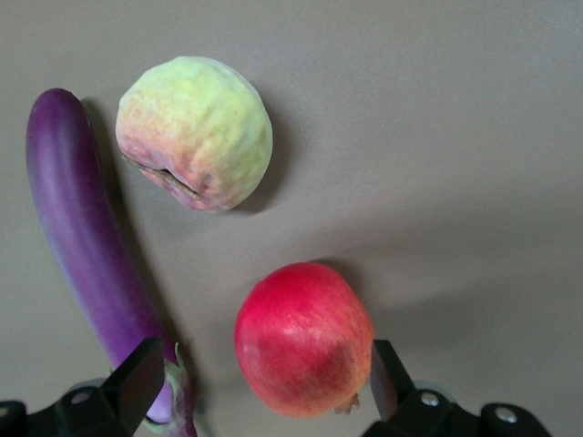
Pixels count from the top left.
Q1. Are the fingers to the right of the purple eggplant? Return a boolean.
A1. true

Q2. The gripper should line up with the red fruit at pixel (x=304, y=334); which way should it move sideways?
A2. right

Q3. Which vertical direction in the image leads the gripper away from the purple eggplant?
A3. down

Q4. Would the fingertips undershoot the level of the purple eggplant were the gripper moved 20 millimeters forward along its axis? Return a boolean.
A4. true

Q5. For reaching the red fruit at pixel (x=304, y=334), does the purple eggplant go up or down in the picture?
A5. down

